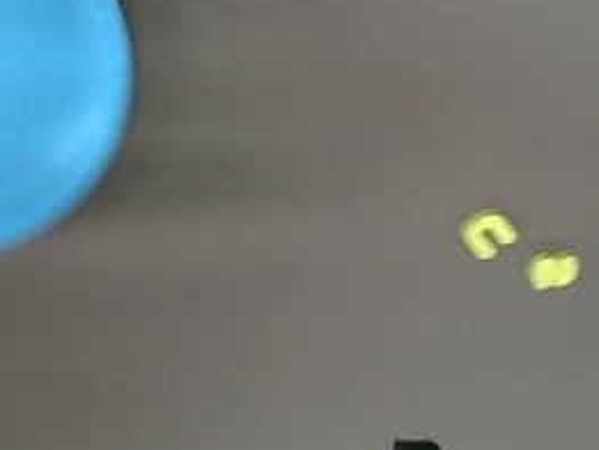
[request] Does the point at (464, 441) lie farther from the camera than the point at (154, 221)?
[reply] yes
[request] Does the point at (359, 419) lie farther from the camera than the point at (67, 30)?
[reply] yes
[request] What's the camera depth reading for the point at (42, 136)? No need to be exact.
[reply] Around 44cm.
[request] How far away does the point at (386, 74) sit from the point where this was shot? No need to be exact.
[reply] Maybe 48cm.
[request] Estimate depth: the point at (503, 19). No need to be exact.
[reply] 48cm from the camera.
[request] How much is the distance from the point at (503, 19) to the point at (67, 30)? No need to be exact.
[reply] approx 23cm
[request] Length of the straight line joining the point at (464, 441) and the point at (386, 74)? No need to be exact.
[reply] Estimated: 25cm.
